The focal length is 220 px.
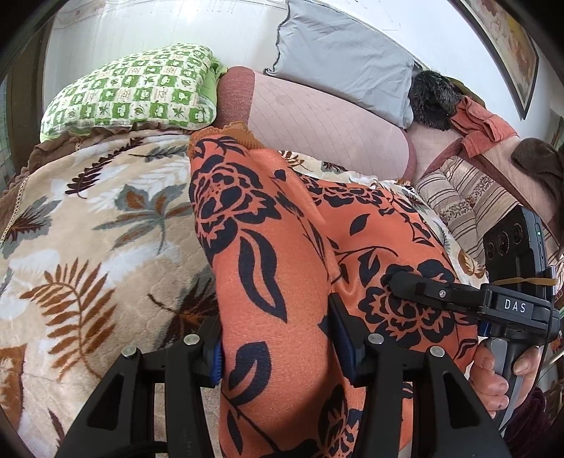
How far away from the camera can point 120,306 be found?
0.17 m

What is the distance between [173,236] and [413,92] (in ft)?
3.51

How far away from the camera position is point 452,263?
47.1 centimetres

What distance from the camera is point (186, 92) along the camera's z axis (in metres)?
0.36

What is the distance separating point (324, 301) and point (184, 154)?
42.8cm

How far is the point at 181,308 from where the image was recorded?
0.668 ft

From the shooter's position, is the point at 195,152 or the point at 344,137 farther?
the point at 344,137

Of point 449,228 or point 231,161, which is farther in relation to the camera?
point 449,228

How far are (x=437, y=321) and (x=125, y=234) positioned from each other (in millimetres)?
352

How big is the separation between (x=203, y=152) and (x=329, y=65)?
2.276 ft

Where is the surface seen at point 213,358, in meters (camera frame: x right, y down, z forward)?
(-0.026, 0.045, 0.072)

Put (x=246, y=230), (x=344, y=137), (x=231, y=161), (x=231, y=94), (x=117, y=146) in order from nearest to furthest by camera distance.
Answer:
(x=246, y=230), (x=231, y=161), (x=117, y=146), (x=231, y=94), (x=344, y=137)

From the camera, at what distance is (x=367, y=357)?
7.2 centimetres

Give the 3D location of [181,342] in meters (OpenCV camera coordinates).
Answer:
(-0.040, 0.040, 0.074)

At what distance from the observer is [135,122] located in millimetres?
341

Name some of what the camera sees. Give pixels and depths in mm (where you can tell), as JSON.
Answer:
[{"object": "grey pillow", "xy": [338, 60], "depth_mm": 525}, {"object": "leaf-patterned blanket", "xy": [88, 229]}, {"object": "pink quilted cushion", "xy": [317, 123], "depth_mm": 562}, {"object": "green checked pillow", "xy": [130, 94], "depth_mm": 307}, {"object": "rust cloth", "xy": [482, 126]}]

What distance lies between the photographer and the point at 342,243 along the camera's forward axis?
16.1 centimetres

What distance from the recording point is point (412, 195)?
68.9 cm
